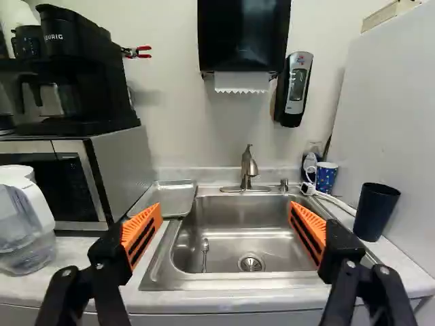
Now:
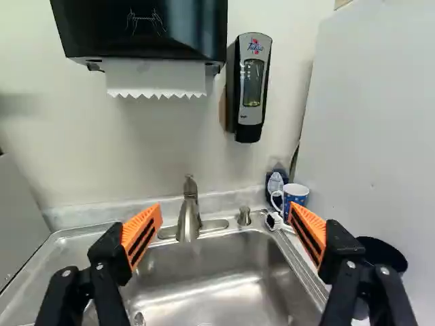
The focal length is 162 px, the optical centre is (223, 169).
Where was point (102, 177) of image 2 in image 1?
[189, 148]
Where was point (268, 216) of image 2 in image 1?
[303, 185]
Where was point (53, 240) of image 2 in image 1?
[154, 186]
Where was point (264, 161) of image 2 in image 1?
[302, 144]
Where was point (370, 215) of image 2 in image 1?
[381, 172]
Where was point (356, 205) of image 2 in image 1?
[372, 167]
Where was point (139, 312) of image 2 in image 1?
[206, 238]
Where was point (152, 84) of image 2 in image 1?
[238, 86]
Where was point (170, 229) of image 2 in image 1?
[230, 187]
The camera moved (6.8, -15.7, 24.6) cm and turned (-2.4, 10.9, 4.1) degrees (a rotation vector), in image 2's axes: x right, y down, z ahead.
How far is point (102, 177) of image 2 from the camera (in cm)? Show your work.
Match in image 1: (189, 148)
Lens distortion: small
With the camera's turn undone = (189, 148) rotated by (2.4, -10.9, -4.1) degrees = (153, 143)
Disparity in x = 153 - 102 = 51 px
Pixels from centre = 153 - 223 = -70 px
Depth = (focal length · move right - pixels from centre · move ahead) / disparity = (162 · 6.8 - (-70) · 24.6) / 51 = (1101.6 - (-1722)) / 51 = 2823.6 / 51 = 55.4 cm
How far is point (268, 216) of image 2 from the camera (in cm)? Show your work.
Match in image 1: (303, 185)
Lens distortion: small
With the camera's turn undone = (303, 185) rotated by (2.4, -10.9, -4.1) degrees = (268, 173)
Disparity in y = 173 - 216 = -43 px
Pixels from centre = 173 - 169 = 4 px
Depth = (focal length · move down - pixels from centre · move ahead) / disparity = (162 · (-15.7) - 4 · 24.6) / (-43) = (-2543.4 - 98.4) / (-43) = -2641.8 / (-43) = 61.4 cm
